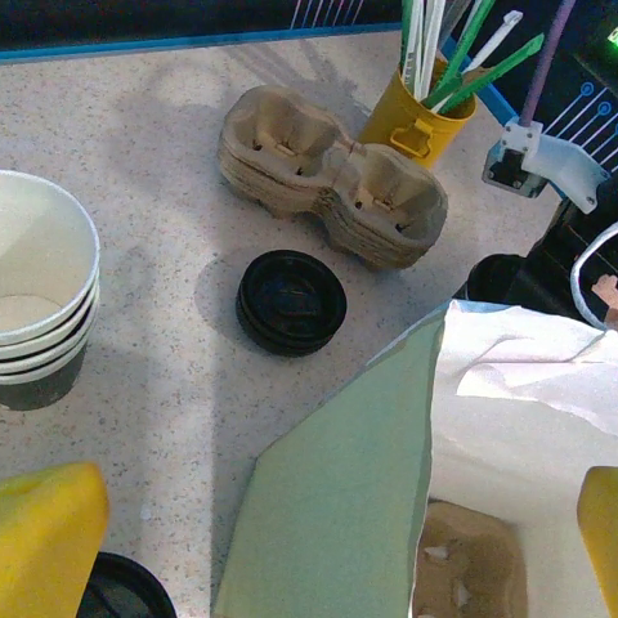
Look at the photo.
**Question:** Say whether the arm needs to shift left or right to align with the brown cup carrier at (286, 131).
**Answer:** left

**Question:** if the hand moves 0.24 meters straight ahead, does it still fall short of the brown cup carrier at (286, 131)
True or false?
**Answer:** true

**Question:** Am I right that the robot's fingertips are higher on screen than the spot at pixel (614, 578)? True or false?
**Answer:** true

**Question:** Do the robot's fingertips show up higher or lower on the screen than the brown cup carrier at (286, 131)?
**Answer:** lower

